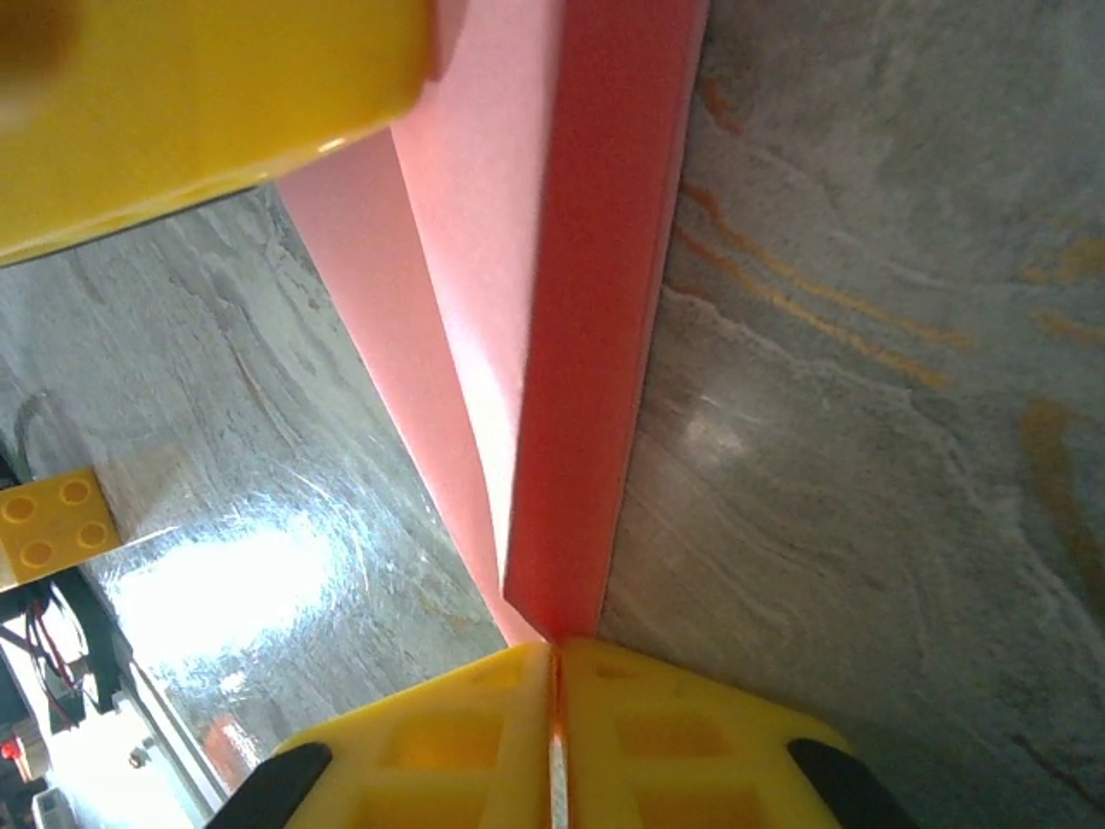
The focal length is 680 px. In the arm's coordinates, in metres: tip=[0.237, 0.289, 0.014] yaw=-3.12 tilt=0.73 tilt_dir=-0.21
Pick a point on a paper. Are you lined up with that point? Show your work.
Paper: at (596, 311)
Where the gripper would land, going straight down: (569, 665)
Error right in the image ≈ 0.008 m
Error up in the image ≈ 0.050 m
Image right, in the arm's axes = (cos(yaw), sin(yaw)) = (cos(-3.12), sin(-3.12)) = (-1.000, -0.022)
Image up, in the arm's axes = (-sin(yaw), cos(yaw)) = (0.022, -1.000)
Move = error right * image right + error up * image up = 0.008 * (-1.000, -0.022) + 0.050 * (0.022, -1.000) = (-0.007, -0.050) m
New position = tip + move = (0.237, 0.289) + (-0.007, -0.050) = (0.230, 0.239) m
Length of the move = sqrt((-0.007)^2 + (-0.050)^2) = 0.050 m
Lined up (within 0.02 m)? 0.050 >= 0.02, so no
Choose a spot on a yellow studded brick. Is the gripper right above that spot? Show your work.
Yellow studded brick: at (52, 524)
Where the gripper would land, going straight down: (569, 665)
Error right in the image ≈ -0.216 m
Error up in the image ≈ -0.037 m, after correcting for the viewing angle (in raw pixels, the point is above the landing spot)
Image right, in the arm's axes = (cos(yaw), sin(yaw)) = (cos(-3.12), sin(-3.12)) = (-1.000, -0.022)
Image up, in the arm's axes = (-sin(yaw), cos(yaw)) = (0.022, -1.000)
Move = error right * image right + error up * image up = -0.216 * (-1.000, -0.022) + (-0.037) * (0.022, -1.000) = (0.215, 0.042) m
New position = tip + move = (0.237, 0.289) + (0.215, 0.042) = (0.452, 0.331) m
Length of the move = sqrt(0.215^2 + 0.042^2) = 0.219 m
Lined up (within 0.02 m)? 0.219 >= 0.02, so no
